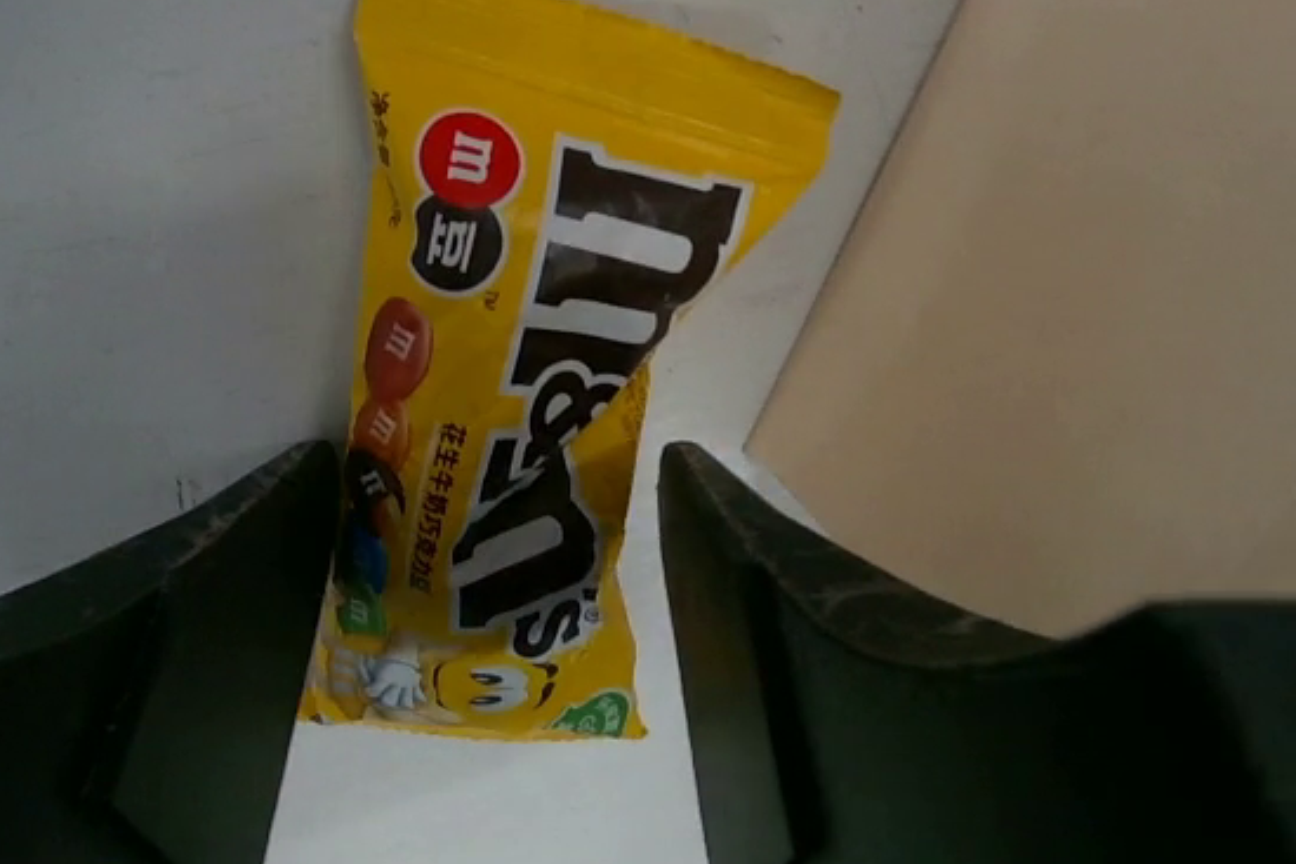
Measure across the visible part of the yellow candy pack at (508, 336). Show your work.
True size ≈ 11.4 cm
Endpoints: (385, 727), (610, 13)
Size in pixels = sqrt((610 - 385)^2 + (727 - 13)^2) = 749 px
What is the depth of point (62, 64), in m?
0.113
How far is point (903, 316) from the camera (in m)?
0.150
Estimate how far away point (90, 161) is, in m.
0.119
